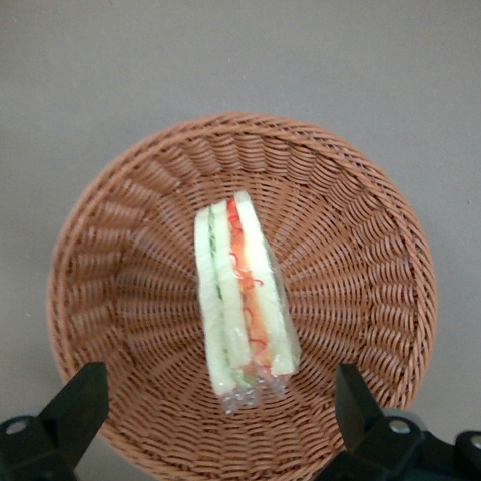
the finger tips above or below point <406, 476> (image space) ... above
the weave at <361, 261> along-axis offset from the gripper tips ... 172 millimeters
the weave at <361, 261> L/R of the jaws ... right
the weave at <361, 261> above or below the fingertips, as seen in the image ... above
